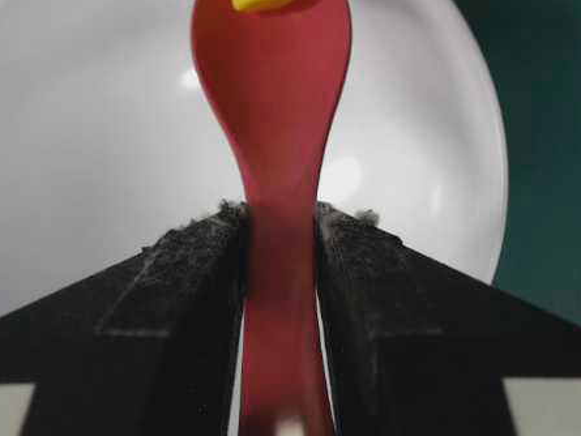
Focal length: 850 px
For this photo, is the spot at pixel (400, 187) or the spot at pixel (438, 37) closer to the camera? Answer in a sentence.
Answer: Of the two, the spot at pixel (400, 187) and the spot at pixel (438, 37), the one nearest the camera is the spot at pixel (438, 37).
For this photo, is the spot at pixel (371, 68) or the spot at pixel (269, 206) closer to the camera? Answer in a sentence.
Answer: Of the two, the spot at pixel (371, 68) and the spot at pixel (269, 206), the one nearest the camera is the spot at pixel (269, 206).
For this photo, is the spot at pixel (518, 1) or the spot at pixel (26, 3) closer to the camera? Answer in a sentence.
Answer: Of the two, the spot at pixel (518, 1) and the spot at pixel (26, 3), the one nearest the camera is the spot at pixel (26, 3).
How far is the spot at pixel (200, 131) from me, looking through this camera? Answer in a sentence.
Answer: The distance from the camera to the spot at pixel (200, 131) is 27.1 cm.
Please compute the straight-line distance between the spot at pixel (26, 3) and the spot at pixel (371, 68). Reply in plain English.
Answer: Straight-line distance, the spot at pixel (26, 3) to the spot at pixel (371, 68): 9.7 cm.
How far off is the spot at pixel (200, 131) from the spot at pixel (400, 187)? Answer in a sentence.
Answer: Measured point to point, the spot at pixel (400, 187) and the spot at pixel (200, 131) are 6.8 cm apart.
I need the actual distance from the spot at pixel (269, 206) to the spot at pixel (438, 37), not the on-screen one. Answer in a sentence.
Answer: Between the spot at pixel (269, 206) and the spot at pixel (438, 37), the distance is 7.5 cm.
